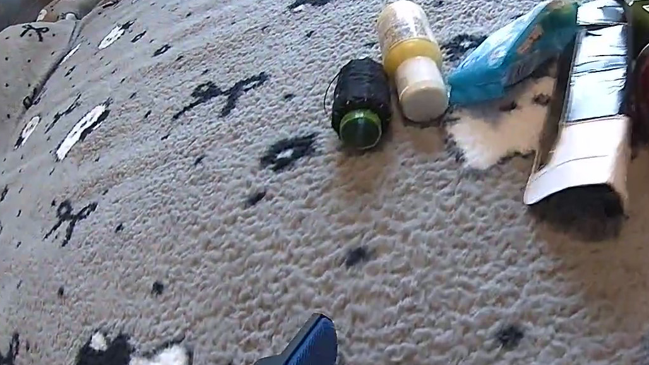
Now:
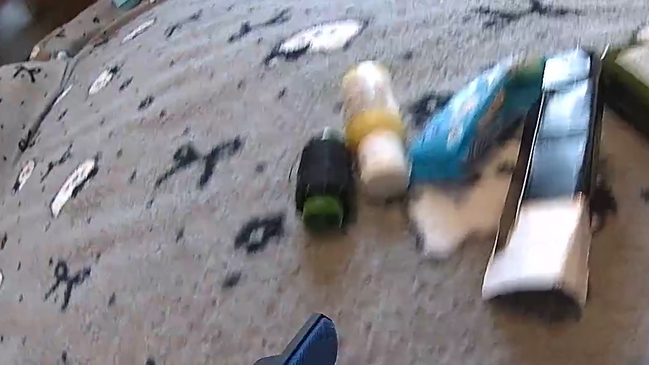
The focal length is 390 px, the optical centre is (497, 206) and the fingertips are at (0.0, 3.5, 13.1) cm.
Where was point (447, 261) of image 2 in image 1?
[487, 176]
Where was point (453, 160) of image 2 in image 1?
[494, 82]
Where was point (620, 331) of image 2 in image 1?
out of view
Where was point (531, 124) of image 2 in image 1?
[567, 60]
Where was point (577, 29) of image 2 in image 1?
out of view
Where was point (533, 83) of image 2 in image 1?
[567, 24]
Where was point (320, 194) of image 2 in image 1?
[360, 109]
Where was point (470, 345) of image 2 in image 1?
[512, 255]
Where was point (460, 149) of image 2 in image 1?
[502, 70]
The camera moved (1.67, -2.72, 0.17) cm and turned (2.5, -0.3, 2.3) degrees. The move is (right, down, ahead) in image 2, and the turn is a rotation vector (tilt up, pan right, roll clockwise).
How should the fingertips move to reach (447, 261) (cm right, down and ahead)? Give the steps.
Match in image 1: (487, 176)
Lens distortion: small
With the camera's turn undone = (487, 176) rotated by (-2.5, 0.3, -2.3) degrees = (488, 193)
Disparity in y = 193 - 261 = -68 px
Pixels from centre = 193 - 206 = -13 px
Depth = (focal length * move down - pixels from centre * move ahead) / disparity = (390 * (-2.72) - (-13) * 0.17) / (-68) = (-1060.8 - (-2.21)) / (-68) = -1058.59 / (-68) = 15.6 cm
Right of the camera = (x - centre x) * depth / focal length = (447 - 497) * 15.6 / 390 = -2.0 cm
Down from the camera = (y - centre y) * depth / focal length = (261 - 206) * 15.6 / 390 = 2.2 cm
From the fingertips = (right, down, depth) - fingertips = (-2.0, 2.2, 15.6) - (0.0, 3.5, 13.1) = (-2.0, -1.3, 2.5) cm
Between the fingers? no
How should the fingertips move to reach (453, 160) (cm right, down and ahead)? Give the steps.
Match in image 1: (494, 82)
Lens distortion: small
With the camera's turn undone = (494, 82) rotated by (-2.5, 0.3, -2.3) degrees = (491, 101)
Disparity in y = 101 - 160 = -59 px
Pixels from centre = 101 - 206 = -105 px
Depth = (focal length * move down - pixels from centre * move ahead) / disparity = (390 * (-2.72) - (-105) * 0.17) / (-59) = (-1060.8 - (-17.85)) / (-59) = -1042.95 / (-59) = 17.7 cm
Right of the camera = (x - centre x) * depth / focal length = (453 - 497) * 17.7 / 390 = -2.0 cm
Down from the camera = (y - centre y) * depth / focal length = (160 - 206) * 17.7 / 390 = -2.1 cm
From the fingertips = (right, down, depth) - fingertips = (-2.0, -2.1, 17.7) - (0.0, 3.5, 13.1) = (-2.0, -5.6, 4.6) cm
Between the fingers? no
